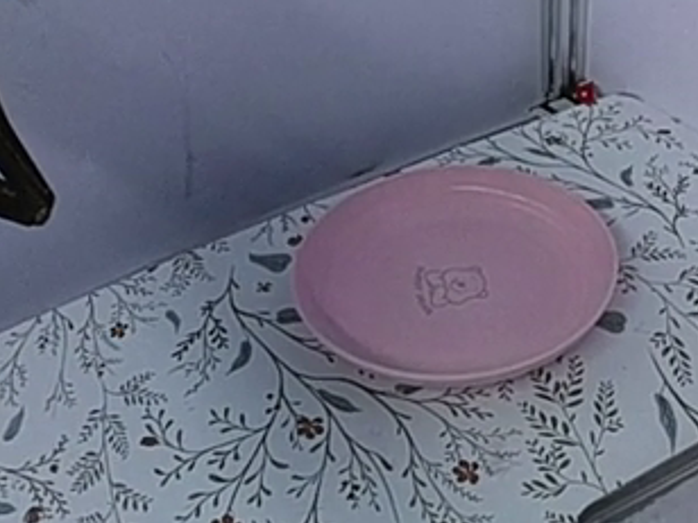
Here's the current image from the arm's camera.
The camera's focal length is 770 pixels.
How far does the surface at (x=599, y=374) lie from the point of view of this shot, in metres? about 0.409 metres
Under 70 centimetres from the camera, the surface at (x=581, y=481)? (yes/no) yes
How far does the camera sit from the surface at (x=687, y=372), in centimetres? about 39.8 centimetres
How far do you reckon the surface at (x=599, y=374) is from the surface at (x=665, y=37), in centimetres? about 32.5 centimetres
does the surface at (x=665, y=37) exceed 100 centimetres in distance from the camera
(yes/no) no
